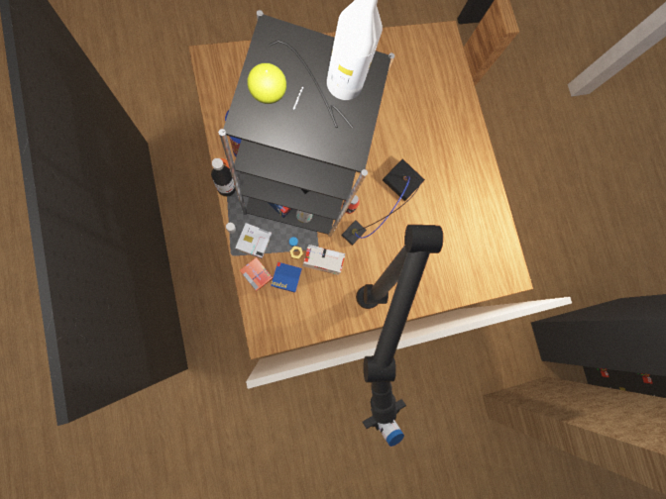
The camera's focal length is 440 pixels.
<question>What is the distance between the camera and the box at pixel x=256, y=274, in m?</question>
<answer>1.44 m</answer>
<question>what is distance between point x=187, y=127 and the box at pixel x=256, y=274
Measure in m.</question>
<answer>1.21 m</answer>
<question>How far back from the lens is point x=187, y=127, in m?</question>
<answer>2.29 m</answer>
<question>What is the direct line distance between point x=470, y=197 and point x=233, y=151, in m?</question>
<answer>0.86 m</answer>
